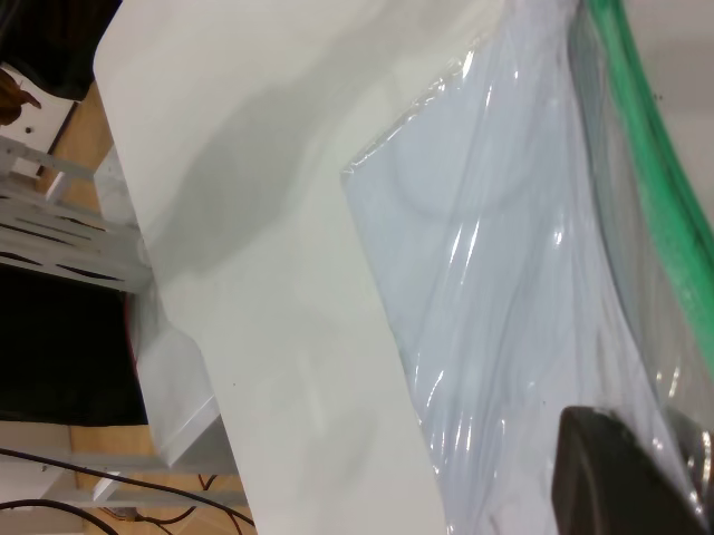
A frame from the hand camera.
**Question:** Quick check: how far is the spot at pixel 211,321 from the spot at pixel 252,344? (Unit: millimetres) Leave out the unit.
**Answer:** 57

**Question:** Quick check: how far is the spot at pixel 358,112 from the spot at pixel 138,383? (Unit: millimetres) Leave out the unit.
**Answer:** 927

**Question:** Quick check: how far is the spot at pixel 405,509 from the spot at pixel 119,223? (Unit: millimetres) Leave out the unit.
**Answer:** 951

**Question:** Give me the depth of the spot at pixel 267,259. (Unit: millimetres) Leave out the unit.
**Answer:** 469

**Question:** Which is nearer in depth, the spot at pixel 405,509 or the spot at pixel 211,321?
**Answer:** spot at pixel 405,509

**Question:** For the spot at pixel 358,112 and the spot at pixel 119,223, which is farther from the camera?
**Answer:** spot at pixel 119,223

